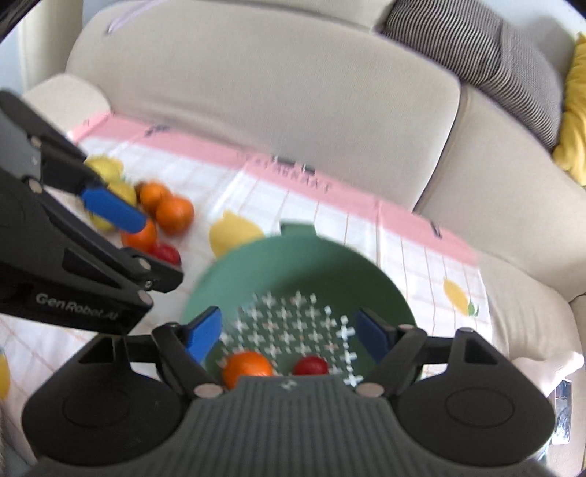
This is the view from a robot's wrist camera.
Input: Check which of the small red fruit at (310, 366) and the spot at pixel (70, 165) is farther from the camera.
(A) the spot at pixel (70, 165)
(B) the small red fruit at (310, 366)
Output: (B)
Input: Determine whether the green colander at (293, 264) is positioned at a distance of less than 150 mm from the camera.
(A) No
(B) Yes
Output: (A)
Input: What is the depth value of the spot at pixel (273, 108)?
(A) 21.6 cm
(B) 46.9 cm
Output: (B)
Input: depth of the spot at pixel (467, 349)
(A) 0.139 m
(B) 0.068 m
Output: (B)
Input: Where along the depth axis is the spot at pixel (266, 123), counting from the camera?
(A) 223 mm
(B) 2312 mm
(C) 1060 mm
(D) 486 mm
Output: (D)
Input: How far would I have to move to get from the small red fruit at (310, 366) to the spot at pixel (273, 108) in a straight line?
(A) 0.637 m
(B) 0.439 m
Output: (B)
